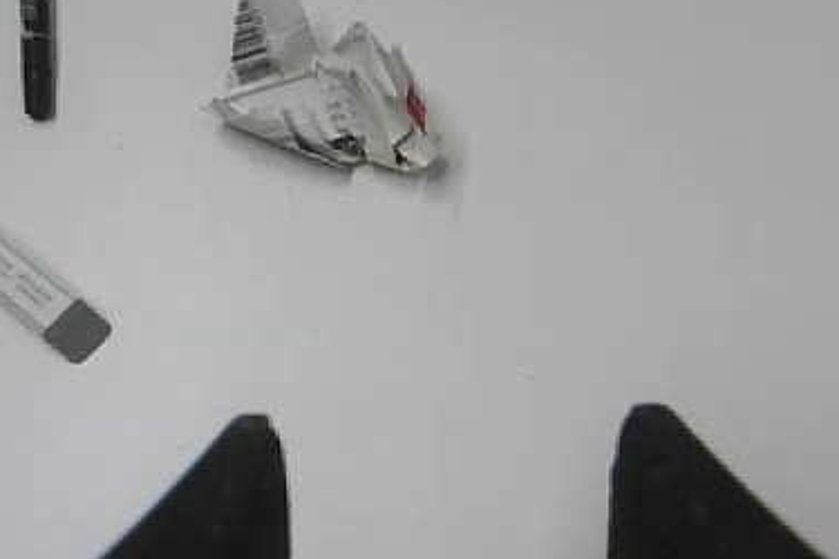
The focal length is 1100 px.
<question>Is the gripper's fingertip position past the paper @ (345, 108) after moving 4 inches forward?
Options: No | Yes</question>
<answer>No</answer>
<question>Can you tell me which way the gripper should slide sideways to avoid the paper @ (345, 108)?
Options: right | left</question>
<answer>right</answer>
